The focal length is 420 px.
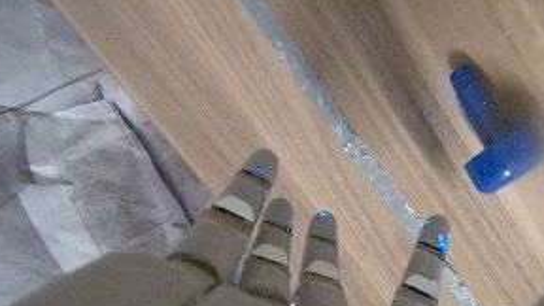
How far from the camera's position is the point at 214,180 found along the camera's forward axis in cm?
45.5

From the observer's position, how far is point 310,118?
0.911 feet

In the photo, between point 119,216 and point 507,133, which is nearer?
point 507,133

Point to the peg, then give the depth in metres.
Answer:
(493, 135), 0.160 metres

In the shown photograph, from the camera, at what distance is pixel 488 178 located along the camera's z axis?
155 mm

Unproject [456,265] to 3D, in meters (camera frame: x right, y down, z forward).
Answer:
(0.118, 0.066, 0.248)

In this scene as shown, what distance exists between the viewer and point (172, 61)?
36.9cm

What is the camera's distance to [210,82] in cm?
34.3

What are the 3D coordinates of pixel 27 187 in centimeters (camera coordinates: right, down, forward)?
(-20.5, 3.3, 42.7)

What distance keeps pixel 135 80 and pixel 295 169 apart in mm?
195

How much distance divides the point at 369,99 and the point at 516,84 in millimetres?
82

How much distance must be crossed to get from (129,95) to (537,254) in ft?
1.332

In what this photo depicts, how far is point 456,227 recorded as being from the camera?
0.756 feet

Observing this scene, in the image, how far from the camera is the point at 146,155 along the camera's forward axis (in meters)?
0.479

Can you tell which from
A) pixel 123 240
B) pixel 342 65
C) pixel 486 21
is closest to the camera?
pixel 486 21

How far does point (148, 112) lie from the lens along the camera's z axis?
0.472 metres

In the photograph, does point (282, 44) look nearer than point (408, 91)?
No

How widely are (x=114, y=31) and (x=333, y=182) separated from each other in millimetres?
233
